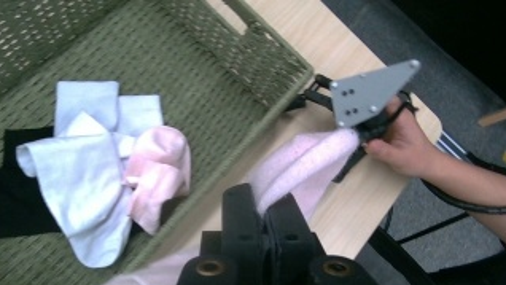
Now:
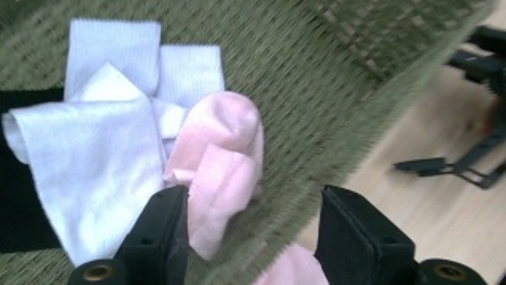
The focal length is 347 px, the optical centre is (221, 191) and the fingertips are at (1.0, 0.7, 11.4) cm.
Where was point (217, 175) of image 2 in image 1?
[152, 179]
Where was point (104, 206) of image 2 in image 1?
[83, 200]
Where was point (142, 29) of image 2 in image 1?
[105, 86]
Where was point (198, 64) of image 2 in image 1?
[144, 107]
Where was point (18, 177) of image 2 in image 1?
[26, 185]
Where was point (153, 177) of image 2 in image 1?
[114, 182]
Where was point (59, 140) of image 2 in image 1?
[54, 161]
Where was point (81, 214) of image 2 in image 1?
[69, 205]
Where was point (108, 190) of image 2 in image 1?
[86, 190]
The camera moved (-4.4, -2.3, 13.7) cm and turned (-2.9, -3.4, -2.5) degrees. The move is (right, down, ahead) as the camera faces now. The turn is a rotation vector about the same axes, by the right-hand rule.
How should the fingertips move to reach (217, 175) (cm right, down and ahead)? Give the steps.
In image 1: (152, 179)
Lens distortion: small
Without the rotation = (152, 179) rotated by (2.9, 3.4, 2.5) degrees = (174, 159)
Parallax in x = 174 - 217 = -43 px
Pixels from centre = 174 - 221 = -47 px
Depth = (focal length * move right - pixels from centre * move ahead) / parallax = (347 * (-4.4) - (-47) * 13.7) / (-43) = (-1526.8 - (-643.9)) / (-43) = -882.9 / (-43) = 20.5 cm
Right of the camera = (x - centre x) * depth / focal length = (217 - 221) * 20.5 / 347 = -0.2 cm
Down from the camera = (y - centre y) * depth / focal length = (175 - 191) * 20.5 / 347 = -0.9 cm
From the fingertips = (right, down, depth) - fingertips = (-0.2, -0.9, 20.5) - (1.0, 0.7, 11.4) = (-1.2, -1.6, 9.1) cm
Would closing now pinch that exact spot? no
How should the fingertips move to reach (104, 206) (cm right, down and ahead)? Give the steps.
In image 1: (83, 200)
Lens distortion: small
Without the rotation = (83, 200) rotated by (2.9, 3.4, 2.5) degrees = (106, 177)
Parallax in y = 177 - 206 = -29 px
Pixels from centre = 177 - 191 = -14 px
Depth = (focal length * move down - pixels from centre * move ahead) / parallax = (347 * (-2.3) - (-14) * 13.7) / (-29) = (-798.1 - (-191.8)) / (-29) = -606.3 / (-29) = 20.9 cm
Right of the camera = (x - centre x) * depth / focal length = (104 - 221) * 20.9 / 347 = -7.0 cm
Down from the camera = (y - centre y) * depth / focal length = (206 - 191) * 20.9 / 347 = 0.9 cm
From the fingertips = (right, down, depth) - fingertips = (-7.0, 0.9, 20.9) - (1.0, 0.7, 11.4) = (-8.0, 0.2, 9.5) cm
Would closing now pinch that exact spot? no
